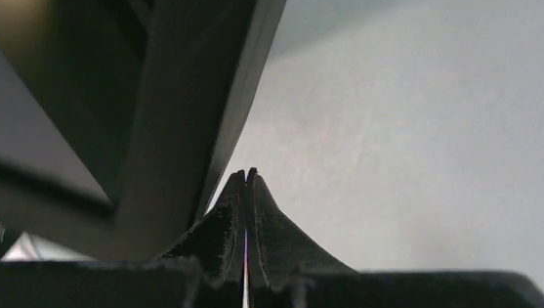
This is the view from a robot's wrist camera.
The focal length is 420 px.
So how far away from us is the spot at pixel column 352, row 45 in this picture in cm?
16.7 cm.
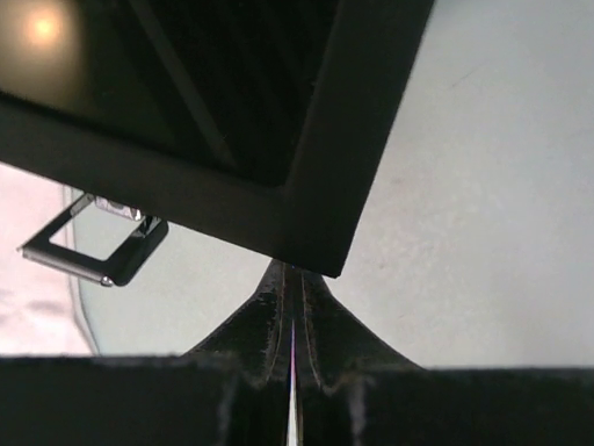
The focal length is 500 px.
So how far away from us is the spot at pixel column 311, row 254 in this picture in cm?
12.1 cm.
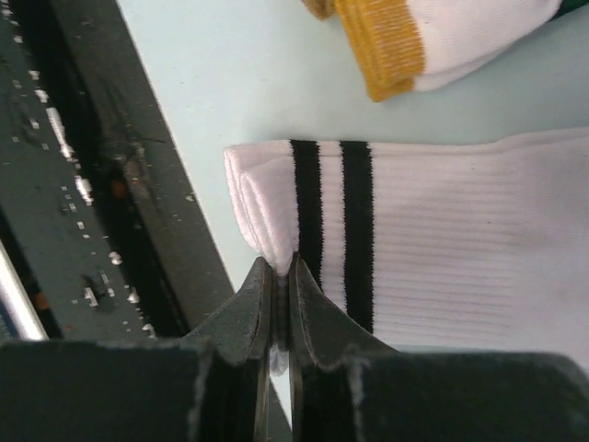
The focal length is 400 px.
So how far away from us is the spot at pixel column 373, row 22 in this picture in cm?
11.5 cm.
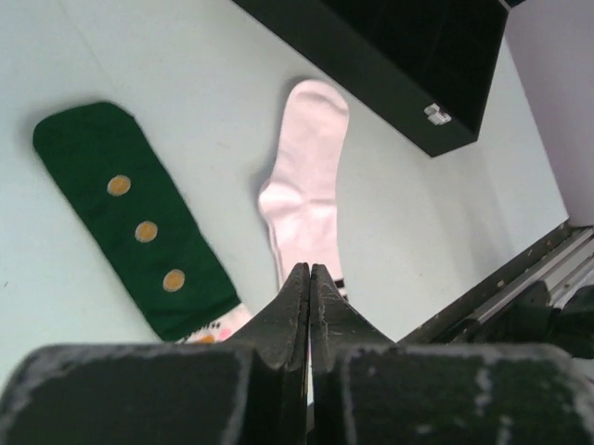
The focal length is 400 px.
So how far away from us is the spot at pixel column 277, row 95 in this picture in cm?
44.3 cm.
